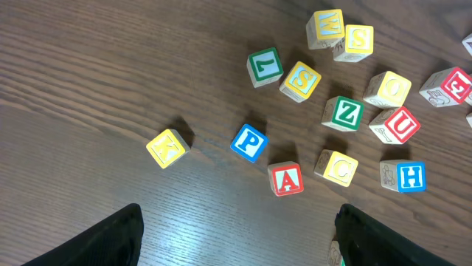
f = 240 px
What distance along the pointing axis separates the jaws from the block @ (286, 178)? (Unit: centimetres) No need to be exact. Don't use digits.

Thirteen centimetres.

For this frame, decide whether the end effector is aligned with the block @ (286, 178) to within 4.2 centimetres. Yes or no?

No.

